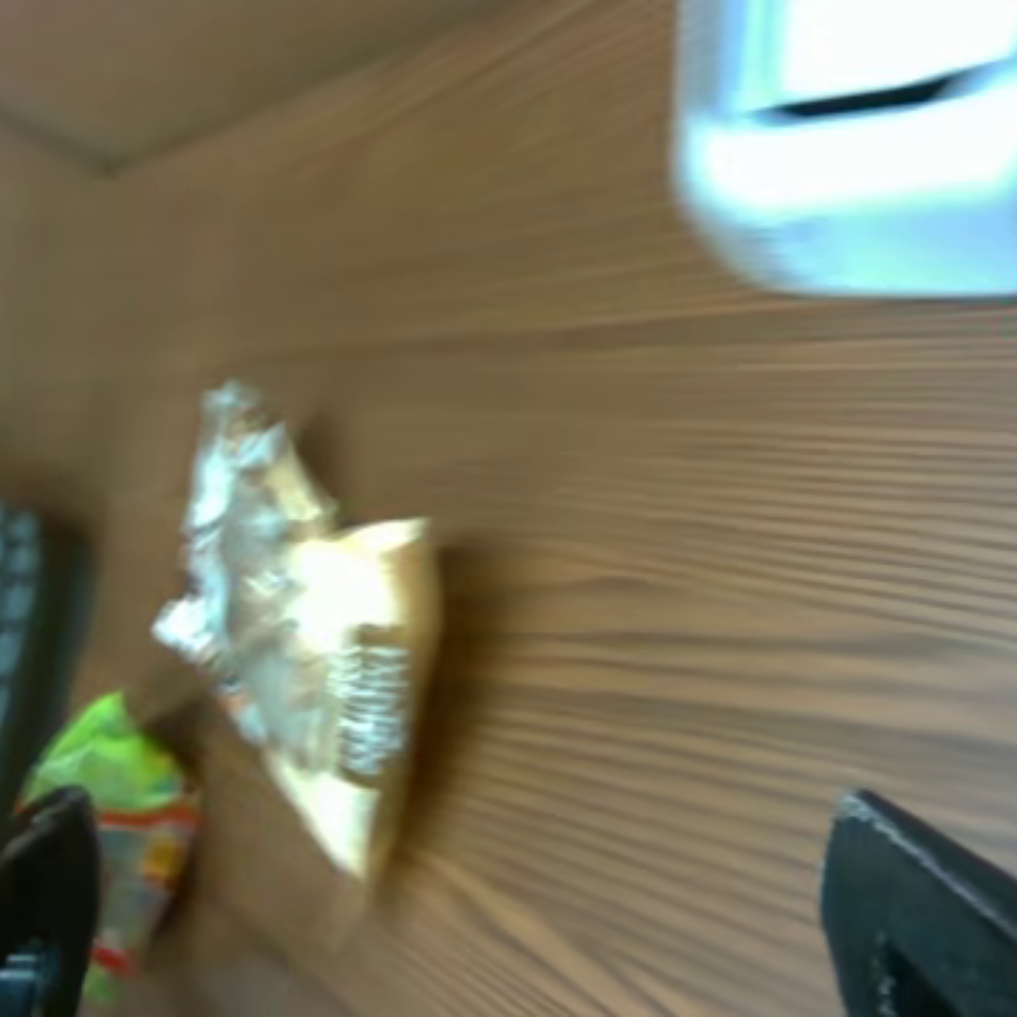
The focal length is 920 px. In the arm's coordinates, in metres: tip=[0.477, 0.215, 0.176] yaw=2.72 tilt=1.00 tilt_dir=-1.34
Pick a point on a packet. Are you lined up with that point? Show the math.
Packet: at (306, 617)
Where the gripper would land if lowered vertically: (986, 814)
Error right in the image ≈ -0.239 m
Error up in the image ≈ 0.074 m
Image right, in the arm's axes = (cos(yaw), sin(yaw)) = (cos(2.72), sin(2.72)) = (-0.912, 0.409)
Image up, in the arm's axes = (-sin(yaw), cos(yaw)) = (-0.409, -0.912)
Move = error right · image right + error up · image up = -0.239 · (-0.912, 0.409) + 0.074 · (-0.409, -0.912) = (0.188, -0.165) m
Goal = tip + move = (0.477, 0.215) + (0.188, -0.165) = (0.665, 0.050) m
Distance to move = √(0.188² + (-0.165)²) = 0.250 m
Lined up (within 0.02 m)? 0.250 ≥ 0.02, so no
